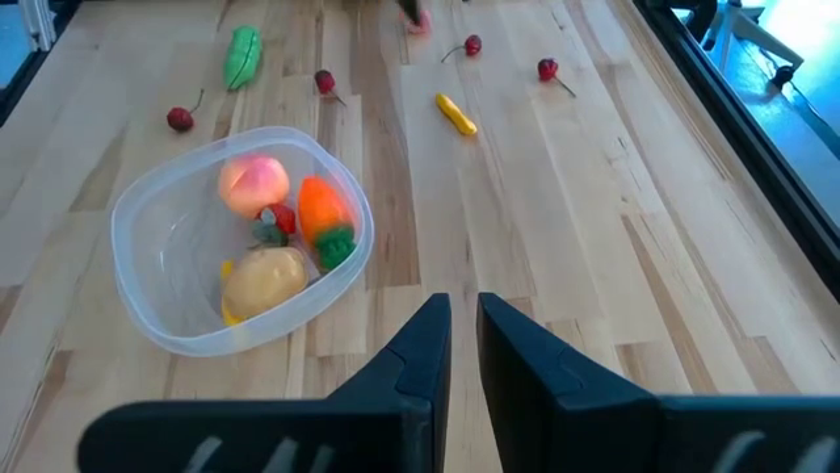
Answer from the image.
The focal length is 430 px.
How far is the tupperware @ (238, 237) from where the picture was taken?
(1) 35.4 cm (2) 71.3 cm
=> 1
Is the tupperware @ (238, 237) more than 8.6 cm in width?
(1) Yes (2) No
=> 1
